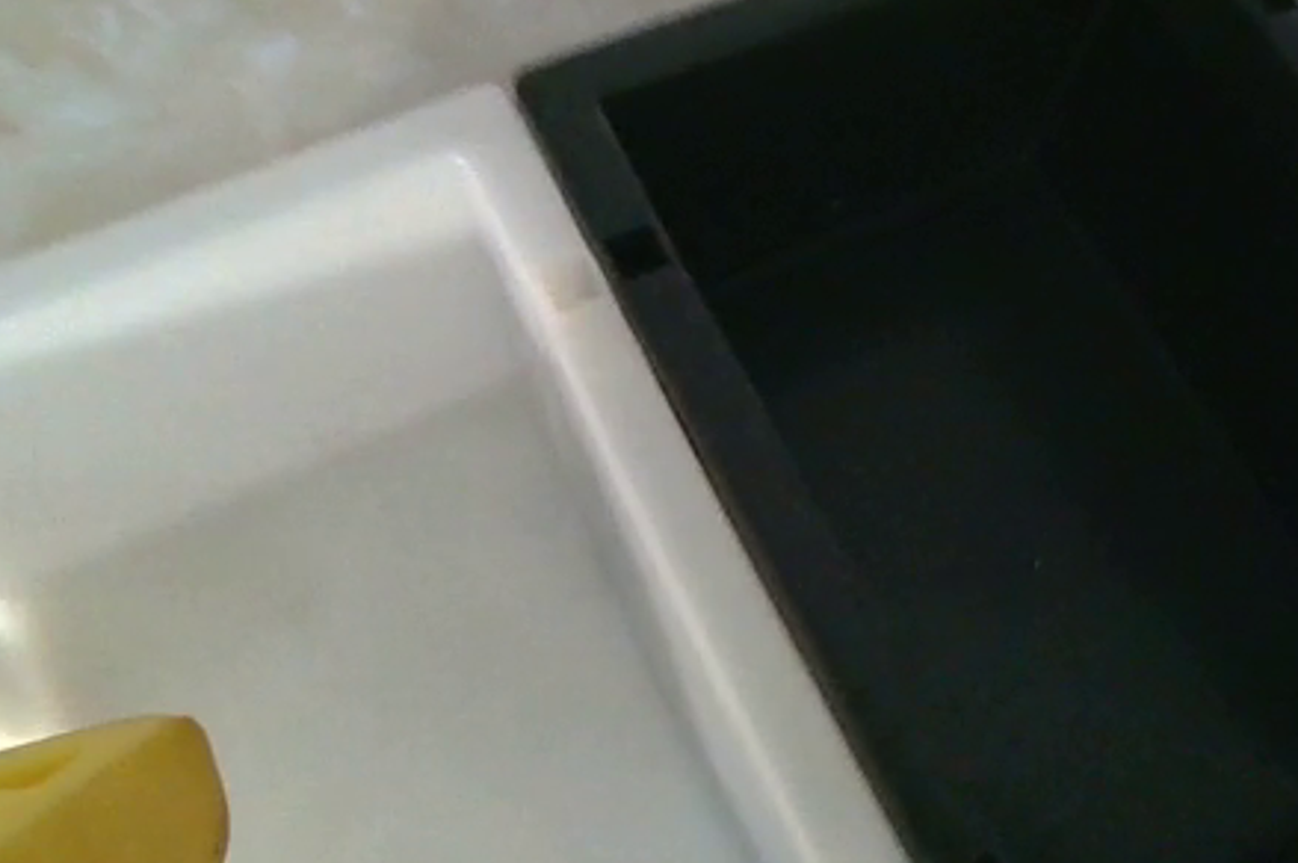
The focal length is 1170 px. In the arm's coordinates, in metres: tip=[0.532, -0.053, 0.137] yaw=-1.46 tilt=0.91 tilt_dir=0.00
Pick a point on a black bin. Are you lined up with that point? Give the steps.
Black bin: at (1157, 462)
Spot straight below the gripper: (693, 851)
Error right in the picture ≈ 0.090 m
Error up in the picture ≈ 0.073 m
Picture right, in the arm's axes = (cos(yaw), sin(yaw)) = (cos(-1.46), sin(-1.46)) = (0.111, -0.994)
Picture up, in the arm's axes = (-sin(yaw), cos(yaw)) = (0.994, 0.111)
Move = error right × picture right + error up × picture up = 0.090 × (0.111, -0.994) + 0.073 × (0.994, 0.111) = (0.083, -0.081) m
New position = tip + move = (0.532, -0.053) + (0.083, -0.081) = (0.615, -0.134) m
Distance to move = √(0.083² + (-0.081)²) = 0.116 m
Lined up (within 0.02 m)? 0.116 ≥ 0.02, so no
